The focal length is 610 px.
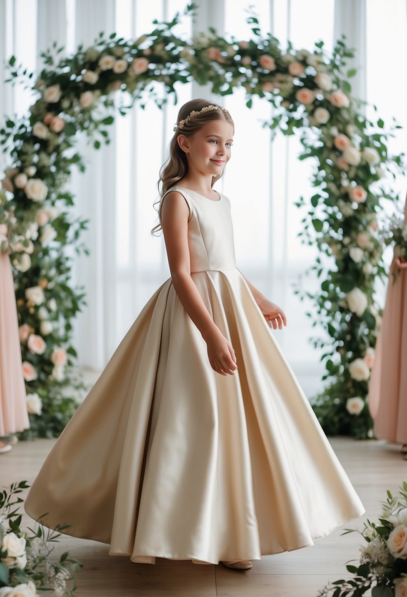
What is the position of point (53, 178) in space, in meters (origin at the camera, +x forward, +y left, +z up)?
(3.63, 0.90, 0.72)

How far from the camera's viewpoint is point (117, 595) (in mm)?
1857

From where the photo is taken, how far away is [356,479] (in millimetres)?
2879

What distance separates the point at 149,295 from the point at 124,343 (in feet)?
10.3

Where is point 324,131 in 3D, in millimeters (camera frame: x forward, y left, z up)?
(3500, -697, 964)

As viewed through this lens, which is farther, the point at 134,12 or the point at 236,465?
the point at 134,12

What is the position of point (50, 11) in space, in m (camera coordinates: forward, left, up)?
(4.80, 1.21, 2.27)

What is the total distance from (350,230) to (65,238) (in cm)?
173

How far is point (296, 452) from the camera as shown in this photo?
2016 millimetres

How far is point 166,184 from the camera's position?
7.10 ft

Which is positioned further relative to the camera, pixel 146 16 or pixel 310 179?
pixel 146 16

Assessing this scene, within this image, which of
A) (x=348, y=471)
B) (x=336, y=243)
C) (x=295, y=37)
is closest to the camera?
(x=348, y=471)

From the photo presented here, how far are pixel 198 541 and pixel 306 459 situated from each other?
0.50 metres

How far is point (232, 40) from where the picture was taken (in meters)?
3.47

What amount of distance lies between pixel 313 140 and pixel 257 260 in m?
1.64

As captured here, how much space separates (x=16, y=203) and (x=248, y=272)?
2202mm

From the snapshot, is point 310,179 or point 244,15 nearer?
point 310,179

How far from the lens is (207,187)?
2170 mm

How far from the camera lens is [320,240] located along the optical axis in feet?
12.0

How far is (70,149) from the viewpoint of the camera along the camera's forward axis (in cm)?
518

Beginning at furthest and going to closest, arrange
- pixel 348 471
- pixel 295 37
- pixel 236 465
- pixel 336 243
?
pixel 295 37 > pixel 336 243 > pixel 348 471 > pixel 236 465

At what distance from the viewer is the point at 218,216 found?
2121 millimetres

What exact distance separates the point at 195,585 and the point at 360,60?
4.09 metres
